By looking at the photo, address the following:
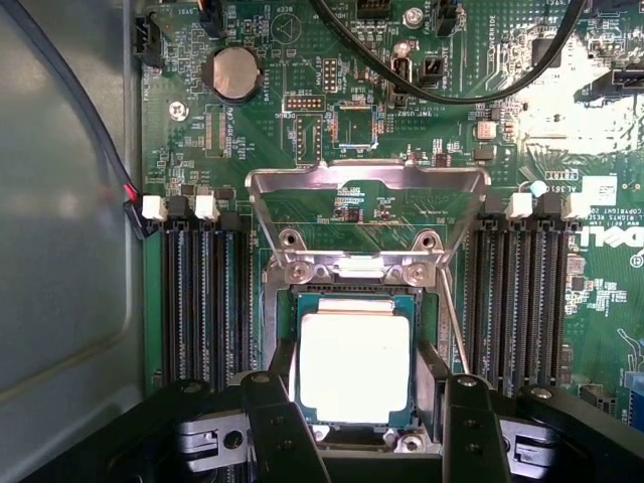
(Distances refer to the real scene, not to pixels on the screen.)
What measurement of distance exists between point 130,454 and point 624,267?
18.1cm

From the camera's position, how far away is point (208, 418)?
9.4 centimetres

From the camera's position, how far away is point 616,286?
0.158m

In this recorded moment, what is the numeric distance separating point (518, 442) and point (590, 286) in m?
0.094

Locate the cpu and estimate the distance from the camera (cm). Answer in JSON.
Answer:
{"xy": [354, 347], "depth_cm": 14.9}

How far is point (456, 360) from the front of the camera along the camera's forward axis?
0.161 metres

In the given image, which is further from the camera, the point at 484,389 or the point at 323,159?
the point at 323,159

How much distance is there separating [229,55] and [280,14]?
27mm

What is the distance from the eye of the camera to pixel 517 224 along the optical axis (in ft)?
0.478

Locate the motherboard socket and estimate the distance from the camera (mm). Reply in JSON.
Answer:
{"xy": [354, 287], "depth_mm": 159}

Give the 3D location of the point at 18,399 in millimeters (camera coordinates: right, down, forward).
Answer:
(-84, 43, 109)

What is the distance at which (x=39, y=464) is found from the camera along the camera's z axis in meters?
0.118

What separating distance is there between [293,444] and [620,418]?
156 millimetres

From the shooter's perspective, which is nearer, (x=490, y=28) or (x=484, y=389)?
(x=484, y=389)

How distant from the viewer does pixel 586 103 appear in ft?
0.507

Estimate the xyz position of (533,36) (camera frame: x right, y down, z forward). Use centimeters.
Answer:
(8.4, -8.2, 15.4)

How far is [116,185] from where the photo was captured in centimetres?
15.4

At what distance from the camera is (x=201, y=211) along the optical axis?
0.482 ft

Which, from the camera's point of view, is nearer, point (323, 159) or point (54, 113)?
point (54, 113)
